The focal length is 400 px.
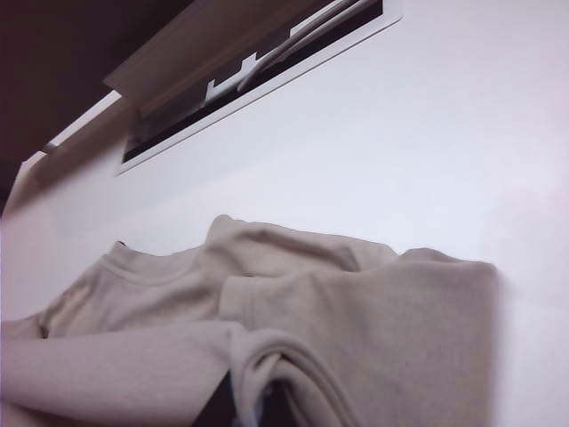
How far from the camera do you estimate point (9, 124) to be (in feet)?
2.147

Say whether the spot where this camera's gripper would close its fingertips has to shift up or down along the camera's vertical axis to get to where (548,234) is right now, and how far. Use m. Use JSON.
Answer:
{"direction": "up", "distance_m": 0.028}

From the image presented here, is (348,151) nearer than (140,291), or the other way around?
(348,151)

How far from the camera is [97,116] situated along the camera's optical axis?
67.1 cm

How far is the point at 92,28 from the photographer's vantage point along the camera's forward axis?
460 mm

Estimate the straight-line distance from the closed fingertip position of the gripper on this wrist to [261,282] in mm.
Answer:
140

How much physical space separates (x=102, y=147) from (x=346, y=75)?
43.9 cm

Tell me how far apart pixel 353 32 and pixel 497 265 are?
208 millimetres

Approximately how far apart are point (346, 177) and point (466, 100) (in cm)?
8.0

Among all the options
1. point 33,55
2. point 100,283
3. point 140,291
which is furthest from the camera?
point 33,55

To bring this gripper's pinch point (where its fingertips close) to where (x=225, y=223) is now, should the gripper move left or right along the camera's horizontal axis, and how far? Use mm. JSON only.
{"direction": "left", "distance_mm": 40}

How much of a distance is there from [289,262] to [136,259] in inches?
8.09

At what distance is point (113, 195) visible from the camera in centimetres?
50.5

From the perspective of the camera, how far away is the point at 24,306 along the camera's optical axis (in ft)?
1.881

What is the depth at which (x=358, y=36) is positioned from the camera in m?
0.302

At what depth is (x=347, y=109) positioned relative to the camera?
282 mm

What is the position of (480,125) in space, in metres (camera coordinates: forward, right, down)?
(0.211, 0.099, -0.045)

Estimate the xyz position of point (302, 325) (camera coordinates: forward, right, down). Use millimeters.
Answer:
(196, 6, 55)

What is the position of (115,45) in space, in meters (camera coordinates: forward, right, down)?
(0.481, -0.207, -0.197)

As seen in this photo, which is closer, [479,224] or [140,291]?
[479,224]

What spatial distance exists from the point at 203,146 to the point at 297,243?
18.8 centimetres

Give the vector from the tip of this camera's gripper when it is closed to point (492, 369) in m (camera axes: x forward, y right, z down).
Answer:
(0.067, 0.090, 0.026)

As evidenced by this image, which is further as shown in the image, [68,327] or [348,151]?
[68,327]

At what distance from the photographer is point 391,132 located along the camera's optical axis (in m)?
0.248

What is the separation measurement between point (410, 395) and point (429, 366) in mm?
13

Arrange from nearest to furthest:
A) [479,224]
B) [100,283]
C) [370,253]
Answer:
[479,224] → [370,253] → [100,283]

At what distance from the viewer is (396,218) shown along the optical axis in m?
0.222
